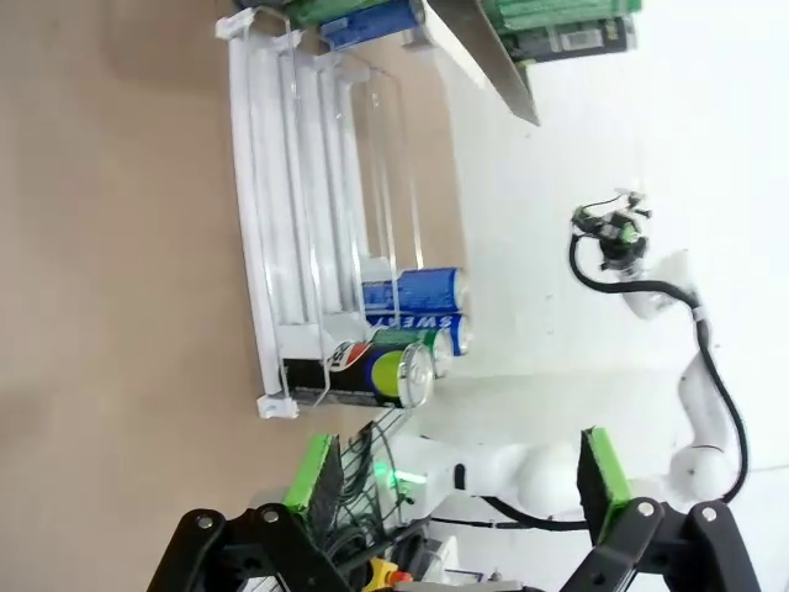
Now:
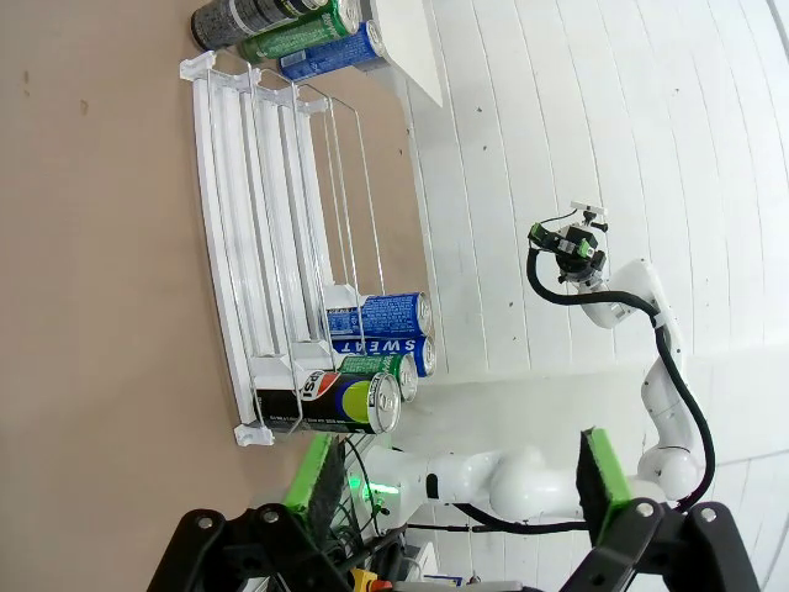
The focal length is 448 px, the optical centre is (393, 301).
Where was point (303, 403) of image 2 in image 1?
[331, 374]
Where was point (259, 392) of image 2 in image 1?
[285, 362]
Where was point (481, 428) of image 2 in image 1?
[513, 420]
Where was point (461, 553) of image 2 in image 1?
[485, 547]
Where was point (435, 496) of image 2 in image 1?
[462, 487]
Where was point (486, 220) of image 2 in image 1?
[527, 208]
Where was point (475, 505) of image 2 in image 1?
[502, 498]
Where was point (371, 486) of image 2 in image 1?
[397, 474]
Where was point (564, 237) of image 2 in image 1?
[607, 221]
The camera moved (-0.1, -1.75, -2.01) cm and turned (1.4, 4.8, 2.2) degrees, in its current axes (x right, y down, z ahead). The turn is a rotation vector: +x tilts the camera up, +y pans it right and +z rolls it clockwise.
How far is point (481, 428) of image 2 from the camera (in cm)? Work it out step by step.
Match in image 1: (513, 420)
Lens distortion: small
Without the rotation = (513, 420) rotated by (-1.4, -4.8, -2.2) degrees = (479, 425)
Parallax in y = 425 − 428 = -3 px, too small to triangulate
Estimated depth ≈ 204.3 cm
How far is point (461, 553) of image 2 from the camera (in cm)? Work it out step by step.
Match in image 1: (485, 547)
Lens distortion: too large to triangulate
Estimated depth ≈ 227.1 cm
